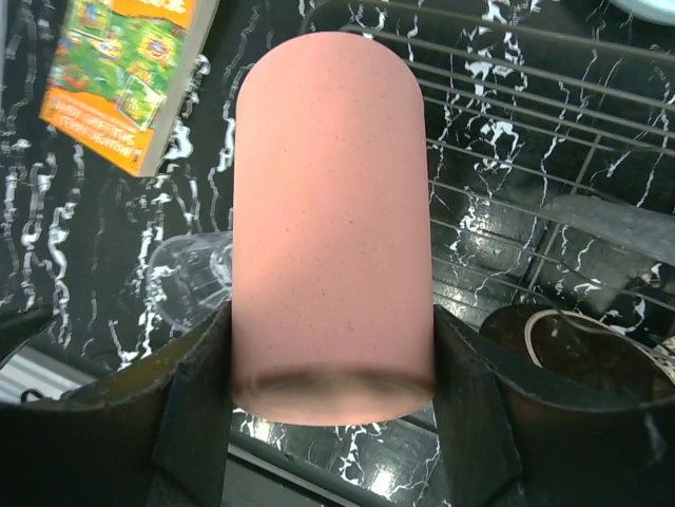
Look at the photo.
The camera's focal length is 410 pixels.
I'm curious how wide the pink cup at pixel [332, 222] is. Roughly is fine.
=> 6 cm
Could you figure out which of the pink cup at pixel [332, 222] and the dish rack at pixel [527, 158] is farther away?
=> The dish rack
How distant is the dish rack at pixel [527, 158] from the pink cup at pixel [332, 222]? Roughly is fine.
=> 28 cm
